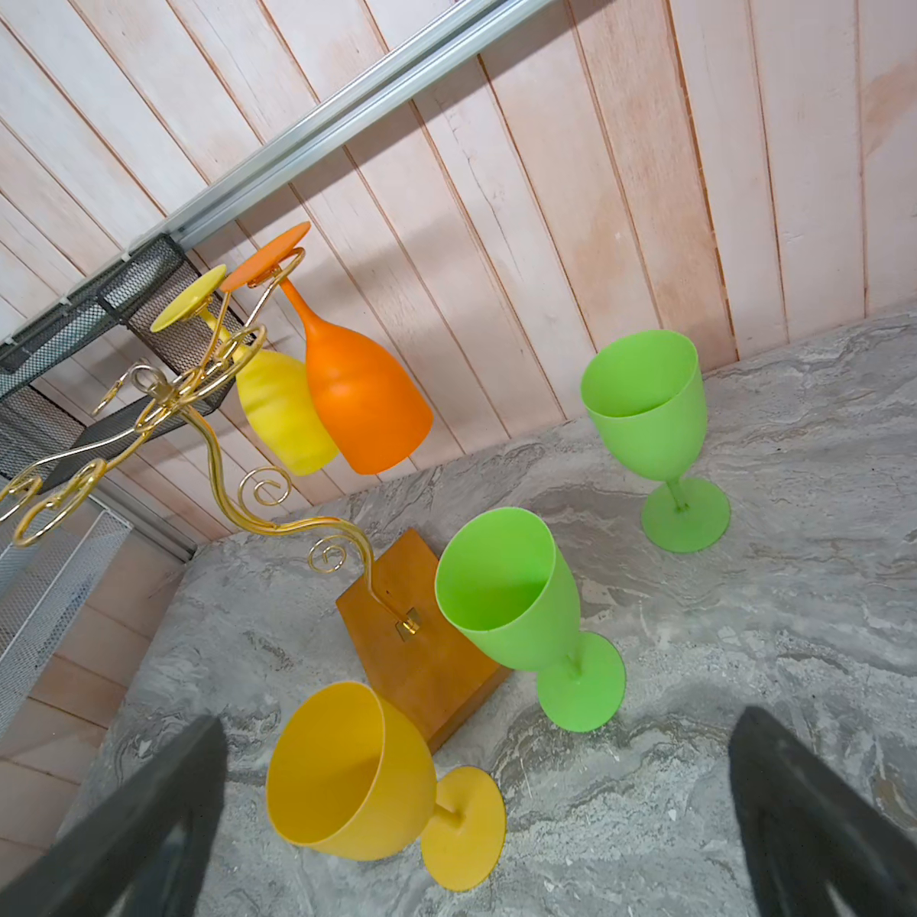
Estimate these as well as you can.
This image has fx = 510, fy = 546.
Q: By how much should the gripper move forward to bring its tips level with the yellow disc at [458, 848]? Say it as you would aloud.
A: one hundred sixty millimetres
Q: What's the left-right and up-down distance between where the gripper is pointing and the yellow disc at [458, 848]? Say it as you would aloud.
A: left: twelve millimetres; down: three hundred thirty-six millimetres
